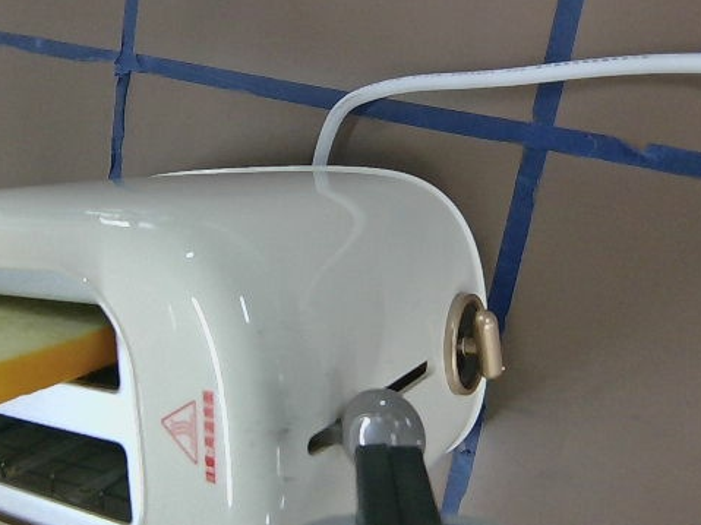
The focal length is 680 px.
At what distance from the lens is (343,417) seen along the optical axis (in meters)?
0.183

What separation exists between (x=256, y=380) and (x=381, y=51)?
0.192 metres

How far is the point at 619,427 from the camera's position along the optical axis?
0.929ft

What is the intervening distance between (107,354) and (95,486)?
50 mm

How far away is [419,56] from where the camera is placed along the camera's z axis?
301 millimetres

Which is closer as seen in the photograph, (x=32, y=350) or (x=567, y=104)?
(x=32, y=350)

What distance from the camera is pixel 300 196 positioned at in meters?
0.223

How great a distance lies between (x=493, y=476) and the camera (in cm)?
31.4

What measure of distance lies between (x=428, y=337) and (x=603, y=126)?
11.2cm

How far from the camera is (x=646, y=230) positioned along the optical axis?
10.49 inches

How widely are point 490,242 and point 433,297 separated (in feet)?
0.217

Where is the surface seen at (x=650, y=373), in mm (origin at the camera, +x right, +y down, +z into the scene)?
(119, 44, 274)

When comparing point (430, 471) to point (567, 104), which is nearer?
point (567, 104)

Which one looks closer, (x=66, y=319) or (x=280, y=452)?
(x=280, y=452)

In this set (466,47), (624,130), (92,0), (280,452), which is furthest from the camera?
(92,0)

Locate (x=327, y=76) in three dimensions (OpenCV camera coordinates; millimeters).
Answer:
(-11, -89, 325)

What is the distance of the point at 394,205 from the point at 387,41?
0.315ft

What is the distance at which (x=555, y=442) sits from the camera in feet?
0.976

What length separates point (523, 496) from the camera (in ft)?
1.012

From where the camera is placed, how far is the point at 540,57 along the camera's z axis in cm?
27.6

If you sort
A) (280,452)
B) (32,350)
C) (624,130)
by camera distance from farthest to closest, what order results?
1. (624,130)
2. (32,350)
3. (280,452)

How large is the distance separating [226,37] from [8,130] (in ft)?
0.630

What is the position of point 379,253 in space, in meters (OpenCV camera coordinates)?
(0.009, -0.003, 0.220)
